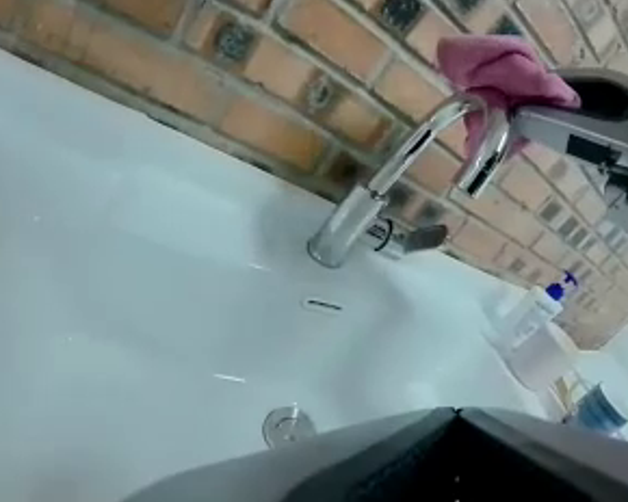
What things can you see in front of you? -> White basin, chrome faucet, drain, pink cloth, pump bottle, tiled wall.
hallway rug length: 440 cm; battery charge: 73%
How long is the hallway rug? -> The hallway rug is 440 cm long.
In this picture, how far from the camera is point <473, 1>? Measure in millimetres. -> Approximately 268 mm
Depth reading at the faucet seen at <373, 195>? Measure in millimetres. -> Approximately 344 mm
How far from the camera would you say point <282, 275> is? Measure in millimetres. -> Approximately 379 mm
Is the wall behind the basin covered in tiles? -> Yes, the wall behind the basin is tiled.
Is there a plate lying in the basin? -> No, there is no plate in the basin.
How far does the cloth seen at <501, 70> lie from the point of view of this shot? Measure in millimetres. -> Approximately 186 mm
